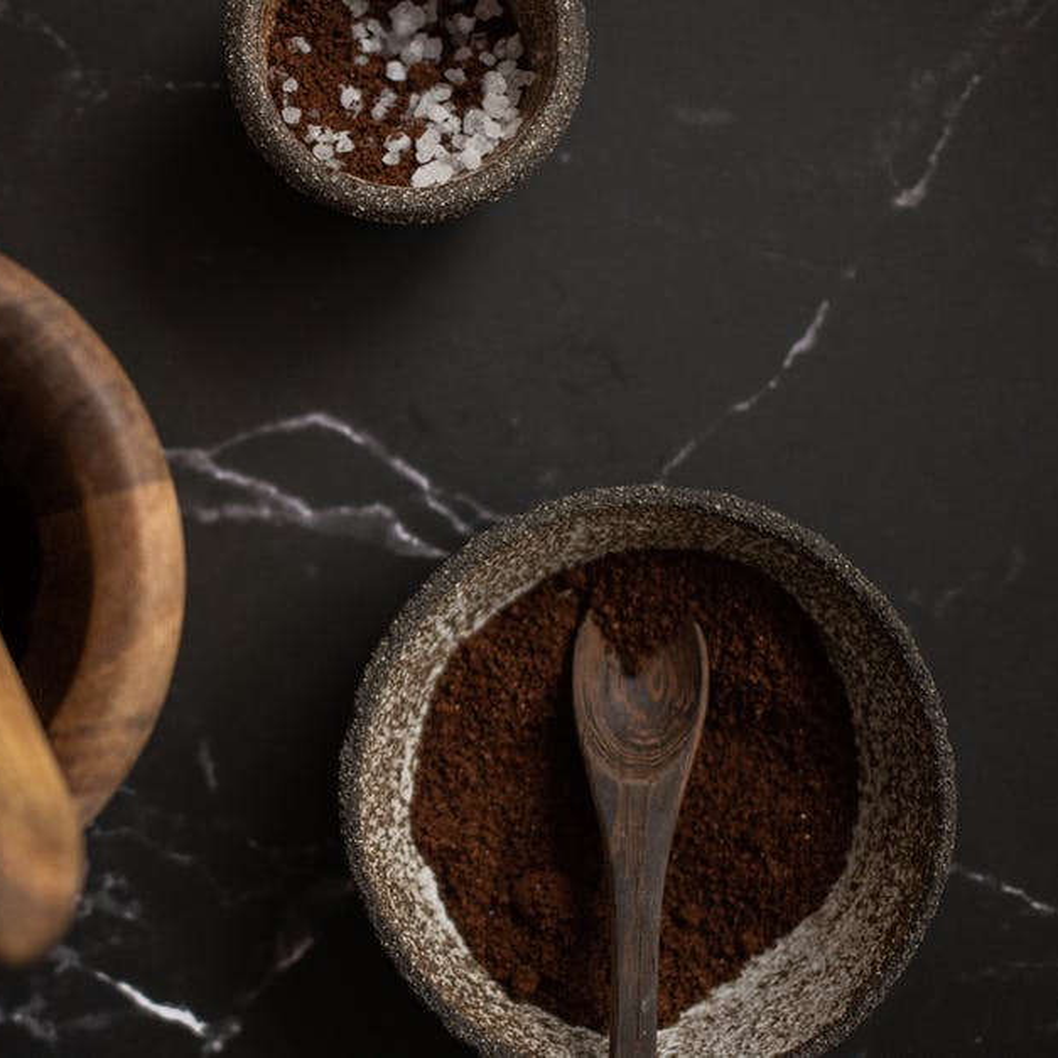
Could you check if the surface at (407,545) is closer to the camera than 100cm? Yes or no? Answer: Yes.
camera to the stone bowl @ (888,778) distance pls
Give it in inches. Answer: 15.8in.
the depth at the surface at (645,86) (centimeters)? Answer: 42.9cm.
